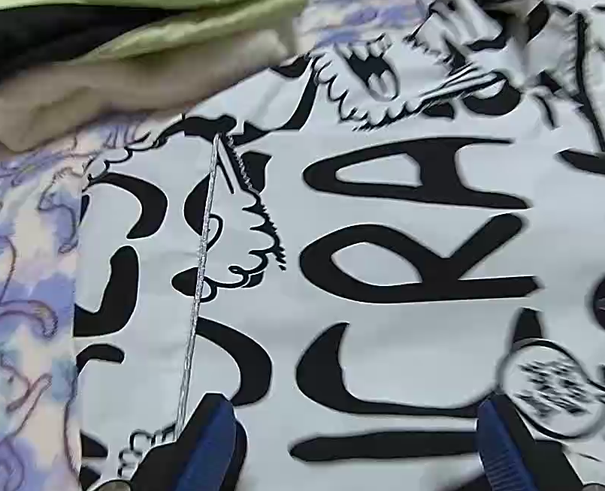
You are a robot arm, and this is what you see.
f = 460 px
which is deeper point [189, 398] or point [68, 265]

point [68, 265]

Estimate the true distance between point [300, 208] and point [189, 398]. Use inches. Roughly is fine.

4

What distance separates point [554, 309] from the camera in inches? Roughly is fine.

7

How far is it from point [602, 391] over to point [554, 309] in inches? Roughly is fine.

2

